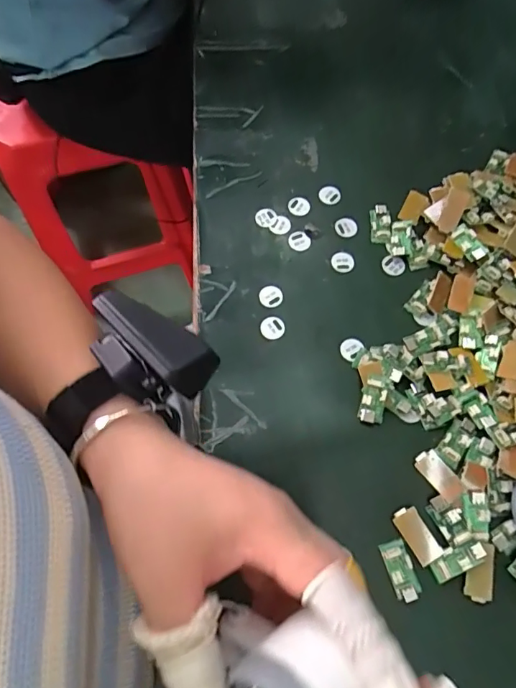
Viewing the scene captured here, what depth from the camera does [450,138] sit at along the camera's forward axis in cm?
43.9

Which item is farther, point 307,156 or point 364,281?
point 307,156

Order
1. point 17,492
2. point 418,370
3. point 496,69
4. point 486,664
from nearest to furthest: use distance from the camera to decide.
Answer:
1. point 17,492
2. point 486,664
3. point 418,370
4. point 496,69

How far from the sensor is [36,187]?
0.92 meters

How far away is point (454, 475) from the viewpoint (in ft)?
0.99

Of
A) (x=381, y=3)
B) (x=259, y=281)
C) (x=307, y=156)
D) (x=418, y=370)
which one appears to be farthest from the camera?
(x=381, y=3)

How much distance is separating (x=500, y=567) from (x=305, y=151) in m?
0.34

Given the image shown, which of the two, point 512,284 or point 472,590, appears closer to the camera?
point 472,590

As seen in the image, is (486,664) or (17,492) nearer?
(17,492)

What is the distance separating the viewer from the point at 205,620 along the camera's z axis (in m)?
0.19

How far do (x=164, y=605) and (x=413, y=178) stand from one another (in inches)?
14.40

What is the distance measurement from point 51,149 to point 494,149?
71.1 cm

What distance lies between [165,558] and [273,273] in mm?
223

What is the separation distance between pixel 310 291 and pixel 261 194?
9.8 centimetres

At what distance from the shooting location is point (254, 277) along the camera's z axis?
36.8cm

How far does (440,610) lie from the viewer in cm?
28.2

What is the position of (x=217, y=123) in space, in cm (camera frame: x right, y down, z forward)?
(-3.6, -19.6, 43.5)

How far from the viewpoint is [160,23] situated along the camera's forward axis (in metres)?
0.69

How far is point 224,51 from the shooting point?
0.48 m

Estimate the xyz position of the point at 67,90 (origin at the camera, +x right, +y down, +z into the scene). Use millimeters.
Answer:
(-283, -375, 726)

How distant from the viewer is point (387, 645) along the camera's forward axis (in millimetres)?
181

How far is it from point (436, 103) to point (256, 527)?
0.42 meters

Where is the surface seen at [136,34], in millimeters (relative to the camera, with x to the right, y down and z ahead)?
(-167, -426, 676)
